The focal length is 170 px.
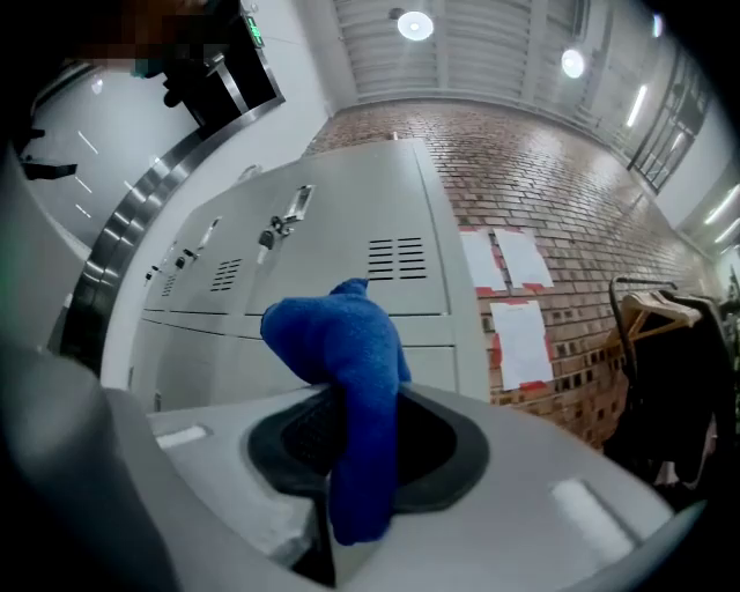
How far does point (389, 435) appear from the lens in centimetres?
8.2

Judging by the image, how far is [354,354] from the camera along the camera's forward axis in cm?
9.2

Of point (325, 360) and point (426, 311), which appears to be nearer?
point (325, 360)

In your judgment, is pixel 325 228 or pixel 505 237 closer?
pixel 325 228

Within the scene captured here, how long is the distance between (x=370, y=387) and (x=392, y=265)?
14.4 cm

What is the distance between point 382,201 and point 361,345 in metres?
0.234

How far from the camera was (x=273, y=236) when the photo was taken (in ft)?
0.741

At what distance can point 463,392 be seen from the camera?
134 mm

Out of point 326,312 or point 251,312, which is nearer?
point 326,312

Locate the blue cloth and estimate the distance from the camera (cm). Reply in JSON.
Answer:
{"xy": [346, 346], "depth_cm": 9.4}

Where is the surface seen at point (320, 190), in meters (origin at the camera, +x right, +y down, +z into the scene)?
(-0.097, -0.202, 0.297)

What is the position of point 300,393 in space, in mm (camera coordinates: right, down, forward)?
(-35, 48, 75)

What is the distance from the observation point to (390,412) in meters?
0.085

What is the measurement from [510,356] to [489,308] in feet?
0.600

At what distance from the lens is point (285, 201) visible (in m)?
0.307

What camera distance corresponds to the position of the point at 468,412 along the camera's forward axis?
58mm

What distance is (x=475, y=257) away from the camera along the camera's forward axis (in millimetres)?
645

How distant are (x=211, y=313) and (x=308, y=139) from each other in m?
2.212
